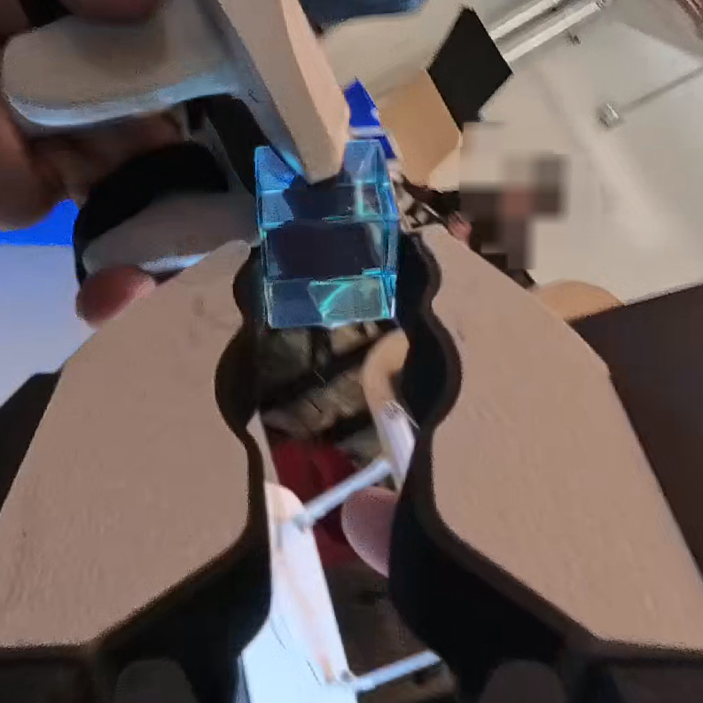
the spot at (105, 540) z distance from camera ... 0.07 m
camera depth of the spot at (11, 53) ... 0.13 m
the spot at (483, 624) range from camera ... 0.07 m
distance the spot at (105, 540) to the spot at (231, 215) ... 0.11 m
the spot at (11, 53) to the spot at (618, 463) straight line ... 0.13 m
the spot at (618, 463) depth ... 0.08 m
